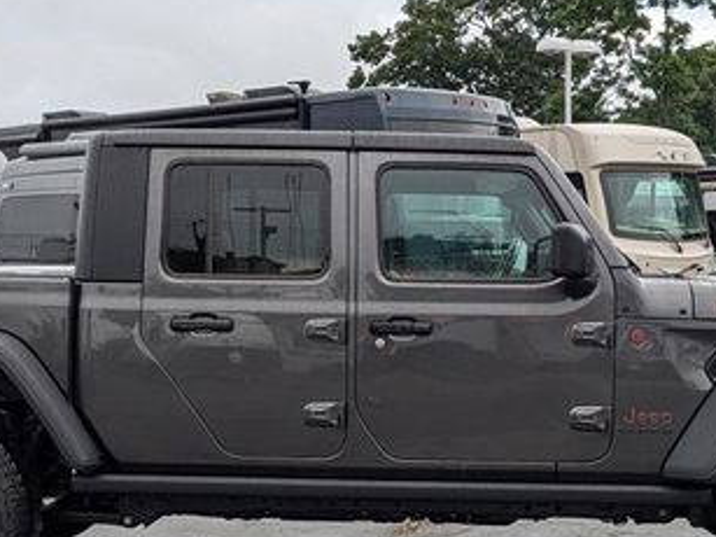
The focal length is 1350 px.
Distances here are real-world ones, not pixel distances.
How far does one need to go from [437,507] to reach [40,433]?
70.2 inches

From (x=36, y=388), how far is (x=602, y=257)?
2.38 metres

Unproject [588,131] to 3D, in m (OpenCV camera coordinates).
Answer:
(3.07, -1.81, 18.26)

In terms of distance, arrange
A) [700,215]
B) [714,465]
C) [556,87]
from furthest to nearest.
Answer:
[556,87] > [700,215] > [714,465]

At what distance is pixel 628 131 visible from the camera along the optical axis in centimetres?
1846

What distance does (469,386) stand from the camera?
551cm

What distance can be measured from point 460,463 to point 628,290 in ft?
3.22

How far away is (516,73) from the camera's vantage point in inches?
1845

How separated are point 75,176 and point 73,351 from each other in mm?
10410

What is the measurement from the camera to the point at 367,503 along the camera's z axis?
5.56m

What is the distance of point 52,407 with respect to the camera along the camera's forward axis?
5.48 meters

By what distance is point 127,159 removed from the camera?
18.9 feet

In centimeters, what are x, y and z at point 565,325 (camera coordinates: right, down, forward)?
(84, 23, 551)

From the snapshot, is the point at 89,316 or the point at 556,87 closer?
the point at 89,316

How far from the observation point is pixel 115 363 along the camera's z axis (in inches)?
218

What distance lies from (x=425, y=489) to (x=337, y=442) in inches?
16.2

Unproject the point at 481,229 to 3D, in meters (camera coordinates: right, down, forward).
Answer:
(0.51, -0.16, 5.68)

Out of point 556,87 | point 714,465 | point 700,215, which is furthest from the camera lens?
point 556,87

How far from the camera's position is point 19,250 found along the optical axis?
1579 cm

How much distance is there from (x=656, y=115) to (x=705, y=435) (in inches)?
1603

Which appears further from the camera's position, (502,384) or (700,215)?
(700,215)

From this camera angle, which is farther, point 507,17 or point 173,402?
point 507,17

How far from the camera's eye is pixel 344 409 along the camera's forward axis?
5.52 metres
